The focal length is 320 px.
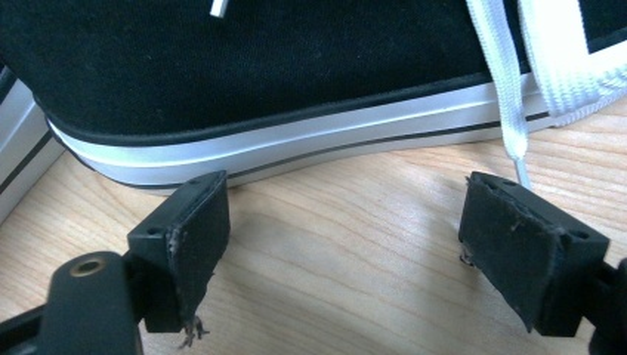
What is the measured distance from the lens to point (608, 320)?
57mm

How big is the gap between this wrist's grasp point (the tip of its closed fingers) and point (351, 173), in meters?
0.010

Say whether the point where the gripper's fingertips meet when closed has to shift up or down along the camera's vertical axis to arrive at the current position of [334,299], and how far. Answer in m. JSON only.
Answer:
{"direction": "down", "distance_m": 0.030}

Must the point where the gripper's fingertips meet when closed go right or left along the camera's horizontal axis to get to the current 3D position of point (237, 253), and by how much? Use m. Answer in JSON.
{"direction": "left", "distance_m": 0.033}

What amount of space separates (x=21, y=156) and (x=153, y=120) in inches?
2.66

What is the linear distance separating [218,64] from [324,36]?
2.7cm

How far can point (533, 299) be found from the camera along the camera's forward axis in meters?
0.065

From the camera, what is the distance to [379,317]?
94mm

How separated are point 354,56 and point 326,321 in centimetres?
7.4

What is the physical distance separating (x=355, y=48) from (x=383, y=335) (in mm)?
79

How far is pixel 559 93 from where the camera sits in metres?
0.078

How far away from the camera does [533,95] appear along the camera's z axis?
0.100 m

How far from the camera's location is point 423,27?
0.086 metres

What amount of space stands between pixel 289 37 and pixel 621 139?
13.3 centimetres

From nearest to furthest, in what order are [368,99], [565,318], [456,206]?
[565,318]
[368,99]
[456,206]

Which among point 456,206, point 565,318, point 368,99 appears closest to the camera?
point 565,318

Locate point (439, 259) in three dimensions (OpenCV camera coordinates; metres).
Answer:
(0.040, 0.026, 0.101)

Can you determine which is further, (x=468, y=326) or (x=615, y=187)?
(x=615, y=187)

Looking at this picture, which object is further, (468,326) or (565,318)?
(468,326)

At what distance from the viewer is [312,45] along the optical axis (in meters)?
0.079

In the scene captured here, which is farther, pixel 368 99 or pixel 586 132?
pixel 586 132

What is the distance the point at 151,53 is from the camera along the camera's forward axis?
0.228 feet

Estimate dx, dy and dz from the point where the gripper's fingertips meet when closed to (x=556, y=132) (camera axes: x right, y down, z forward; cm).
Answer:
(8.6, -2.4, 1.1)

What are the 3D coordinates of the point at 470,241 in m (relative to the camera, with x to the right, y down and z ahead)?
(0.042, 0.017, 0.085)

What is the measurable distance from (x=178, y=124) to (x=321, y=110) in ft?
0.122

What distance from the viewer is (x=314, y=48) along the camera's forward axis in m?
0.079

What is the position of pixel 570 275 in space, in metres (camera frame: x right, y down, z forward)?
(0.049, 0.019, 0.060)
